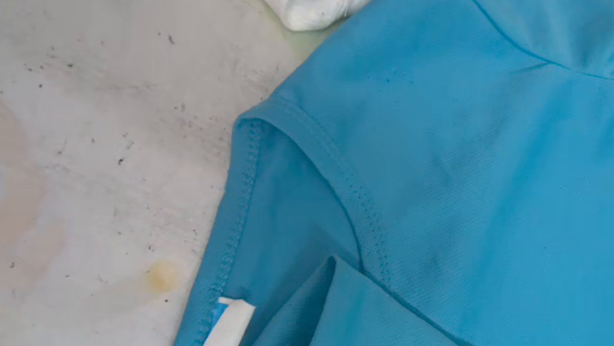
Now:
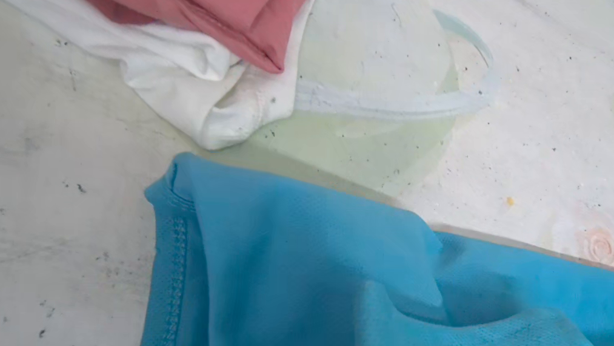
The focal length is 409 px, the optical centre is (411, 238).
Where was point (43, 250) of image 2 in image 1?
[131, 88]
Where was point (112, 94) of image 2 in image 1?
out of view
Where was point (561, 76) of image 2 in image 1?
out of view
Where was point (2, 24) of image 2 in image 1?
out of view
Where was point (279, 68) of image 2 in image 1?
out of view
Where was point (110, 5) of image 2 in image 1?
out of view
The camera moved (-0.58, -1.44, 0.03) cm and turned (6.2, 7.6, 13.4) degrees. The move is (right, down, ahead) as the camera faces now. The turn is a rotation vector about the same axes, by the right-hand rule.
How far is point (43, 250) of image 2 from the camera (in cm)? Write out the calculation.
Match in image 1: (131, 88)
Lens distortion: small, but non-square pixels can throw off triangulation
Estimated depth ~ 15.9 cm
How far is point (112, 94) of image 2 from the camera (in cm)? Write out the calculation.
Match in image 1: out of view, so can't triangulate
Estimated depth ~ 18.5 cm
